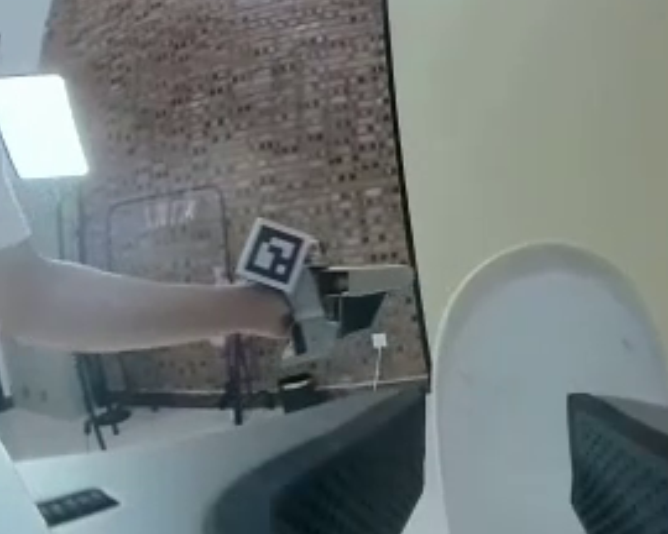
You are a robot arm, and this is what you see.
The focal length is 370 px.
Question: The lid at pixel (548, 352): more than 100cm from the lens or not?
[a] Yes
[b] No
Answer: b

Question: Pixel (288, 147): more than 400cm from the lens or not?
[a] No
[b] Yes
Answer: a

Question: Pixel (325, 203): more than 180cm from the lens or not?
[a] Yes
[b] No
Answer: a

Question: Pixel (231, 364): more than 430cm from the lens or not?
[a] No
[b] Yes
Answer: a

Question: Pixel (548, 300): more than 100cm from the lens or not?
[a] Yes
[b] No
Answer: b

Question: Pixel (431, 530): more than 81cm from the lens or not?
[a] Yes
[b] No
Answer: a

